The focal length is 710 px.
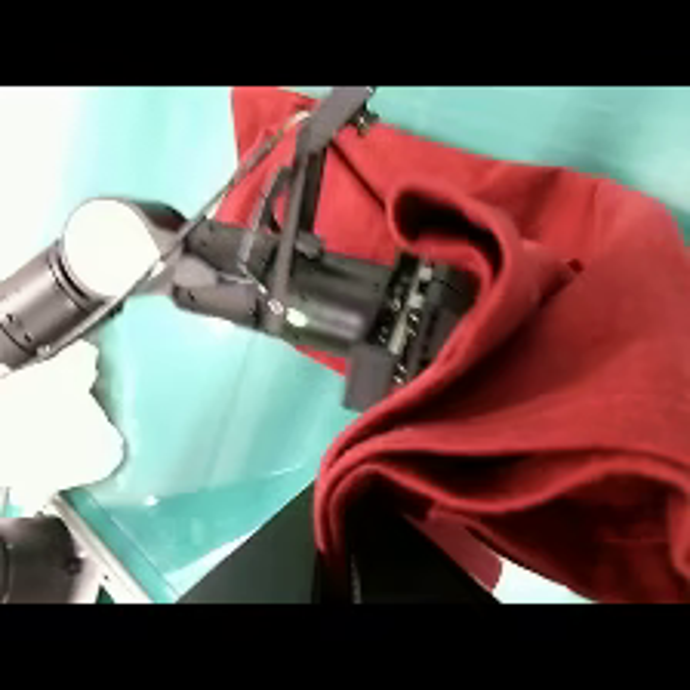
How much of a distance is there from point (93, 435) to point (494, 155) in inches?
20.59

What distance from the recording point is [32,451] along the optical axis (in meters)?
0.846

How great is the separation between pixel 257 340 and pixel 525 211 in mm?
267

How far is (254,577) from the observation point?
11.7 cm

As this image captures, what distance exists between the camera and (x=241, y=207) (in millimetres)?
556

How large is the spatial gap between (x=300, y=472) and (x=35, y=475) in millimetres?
398

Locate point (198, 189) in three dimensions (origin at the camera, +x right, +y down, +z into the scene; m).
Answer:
(-0.092, -0.178, 0.647)

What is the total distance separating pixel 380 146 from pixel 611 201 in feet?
0.539

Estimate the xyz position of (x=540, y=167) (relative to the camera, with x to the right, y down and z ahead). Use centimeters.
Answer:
(14.6, -13.1, 42.9)

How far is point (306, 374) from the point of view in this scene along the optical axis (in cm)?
58.6

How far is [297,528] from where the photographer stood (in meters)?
0.136

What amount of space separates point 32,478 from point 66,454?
0.070 m

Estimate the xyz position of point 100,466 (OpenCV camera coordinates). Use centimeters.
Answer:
(-22.0, 9.2, 78.0)

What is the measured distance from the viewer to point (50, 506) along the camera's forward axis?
0.851 m

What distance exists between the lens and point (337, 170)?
509mm

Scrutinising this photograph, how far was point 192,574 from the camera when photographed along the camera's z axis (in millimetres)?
702

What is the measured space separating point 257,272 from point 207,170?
0.301m

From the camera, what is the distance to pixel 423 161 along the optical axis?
0.474 metres
